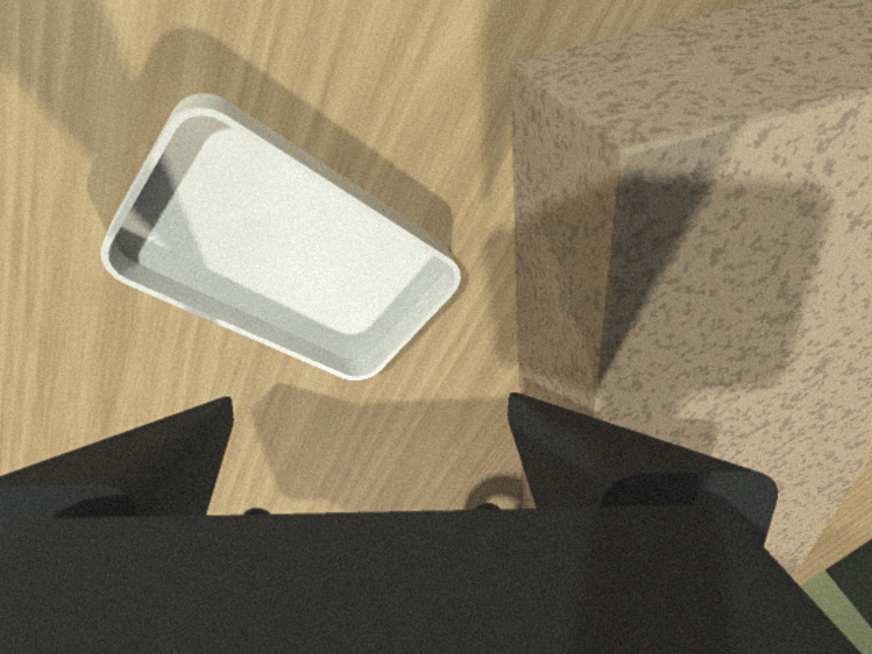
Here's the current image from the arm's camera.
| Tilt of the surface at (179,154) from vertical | 90° |
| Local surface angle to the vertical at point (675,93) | 0° |
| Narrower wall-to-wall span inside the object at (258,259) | 2 inches |
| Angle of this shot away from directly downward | 42° |
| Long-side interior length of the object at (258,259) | 3 inches |
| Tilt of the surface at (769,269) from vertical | 90° |
